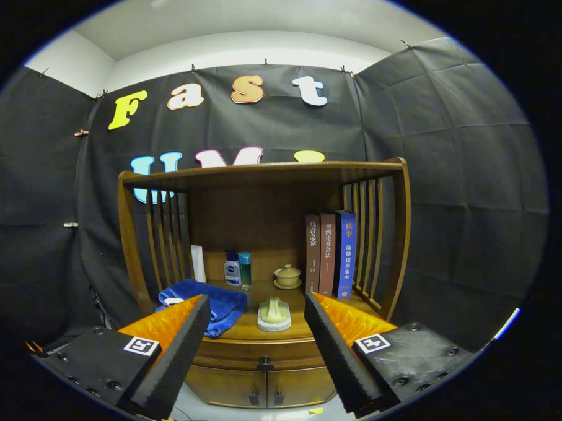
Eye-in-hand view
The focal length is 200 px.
The scene depth at the spot at pixel (x=206, y=334) is 0.316m.
Between the spot at pixel (x=160, y=77) and the spot at pixel (x=187, y=246), the more distant from the lens is the spot at pixel (x=160, y=77).
The distance from the spot at pixel (x=206, y=334) to the spot at pixel (x=350, y=123) is 1.322m.
Seen from the camera, of the spot at pixel (x=249, y=90) and the spot at pixel (x=256, y=246) the further one is the spot at pixel (x=249, y=90).
The camera sees the spot at pixel (x=350, y=123) at a depth of 1.093m.
